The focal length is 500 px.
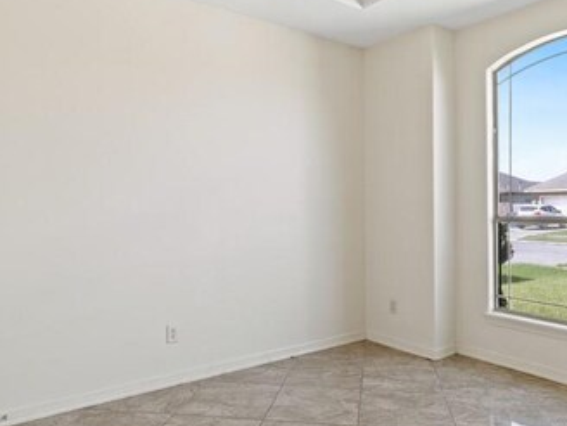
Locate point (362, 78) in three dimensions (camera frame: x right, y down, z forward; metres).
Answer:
(0.78, -1.31, 4.86)

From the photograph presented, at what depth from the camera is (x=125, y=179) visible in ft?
11.5

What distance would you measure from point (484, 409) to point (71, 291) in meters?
2.75

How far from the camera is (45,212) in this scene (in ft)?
10.5

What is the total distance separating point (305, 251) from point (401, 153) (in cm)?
125

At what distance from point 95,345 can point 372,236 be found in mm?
2611

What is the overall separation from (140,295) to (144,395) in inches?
26.9

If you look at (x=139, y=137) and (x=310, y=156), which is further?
(x=310, y=156)

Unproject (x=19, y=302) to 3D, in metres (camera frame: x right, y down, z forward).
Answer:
(-1.59, 0.54, 3.13)

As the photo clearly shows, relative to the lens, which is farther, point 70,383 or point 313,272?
point 313,272

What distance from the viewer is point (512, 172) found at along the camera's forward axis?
407 centimetres

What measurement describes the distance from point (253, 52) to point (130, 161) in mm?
1400

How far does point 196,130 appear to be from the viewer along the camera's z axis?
3831mm

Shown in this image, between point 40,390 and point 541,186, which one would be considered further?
point 541,186

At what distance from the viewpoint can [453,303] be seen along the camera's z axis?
4378 mm

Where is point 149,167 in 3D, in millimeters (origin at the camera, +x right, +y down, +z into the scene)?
(-945, -328, 3613)

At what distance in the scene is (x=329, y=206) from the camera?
4642mm

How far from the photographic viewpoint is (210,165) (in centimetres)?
391

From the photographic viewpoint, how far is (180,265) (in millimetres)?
3773

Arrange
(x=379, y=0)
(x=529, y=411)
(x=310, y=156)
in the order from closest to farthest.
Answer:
(x=529, y=411), (x=379, y=0), (x=310, y=156)

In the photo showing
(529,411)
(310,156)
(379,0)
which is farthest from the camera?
(310,156)

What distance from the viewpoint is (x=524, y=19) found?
12.5 ft

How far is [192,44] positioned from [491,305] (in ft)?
10.5
